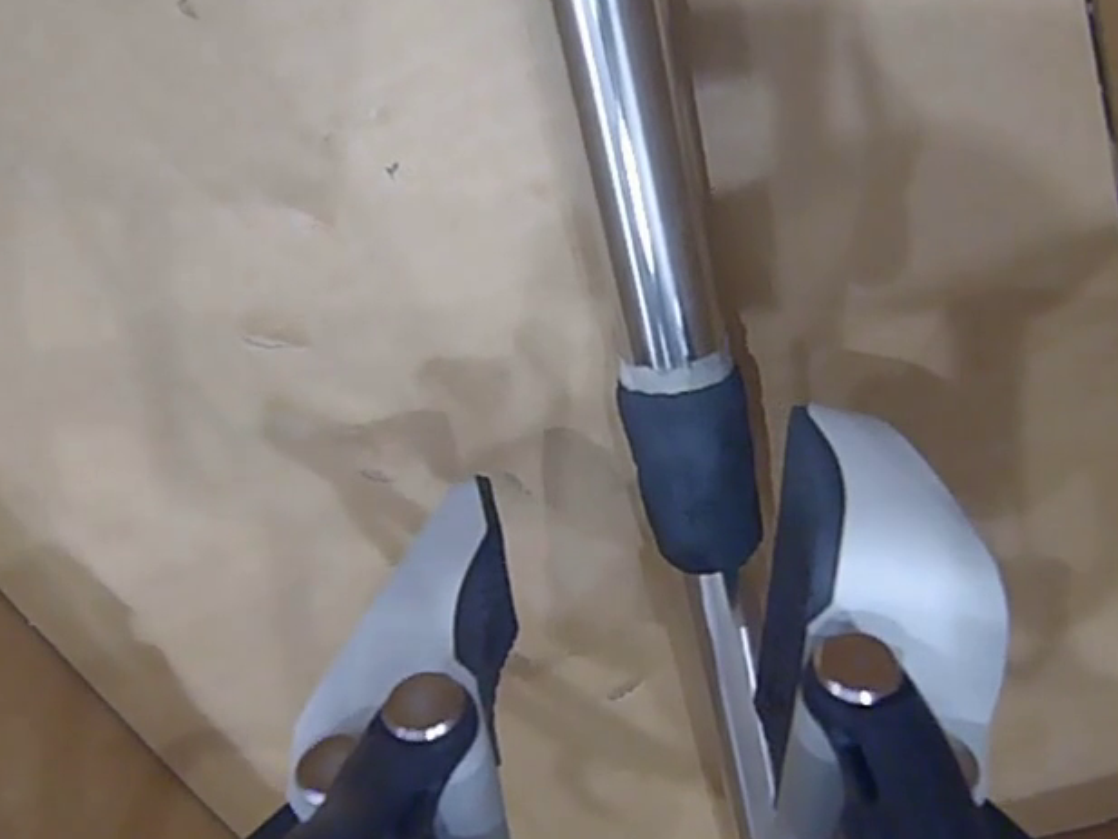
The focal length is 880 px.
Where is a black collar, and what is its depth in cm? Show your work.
Pixel: (687, 484)
Edges: (636, 479), (755, 461)
Apparent span = √((755 − 636)² + (479 − 461)²) = 120 px
Real span ≈ 1.9 cm
Depth = focal length × real span / apparent span = 880 × 1.9 / 120 = 13.9 cm
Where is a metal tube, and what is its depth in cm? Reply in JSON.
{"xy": [607, 13], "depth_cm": 10.9}
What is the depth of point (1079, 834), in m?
0.201
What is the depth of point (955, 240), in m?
0.137
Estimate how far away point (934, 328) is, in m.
0.144
